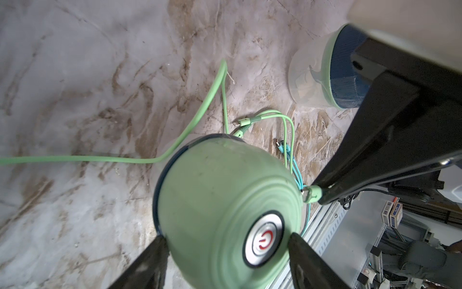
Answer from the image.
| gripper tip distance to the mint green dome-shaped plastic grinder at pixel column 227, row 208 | 3.8 centimetres |
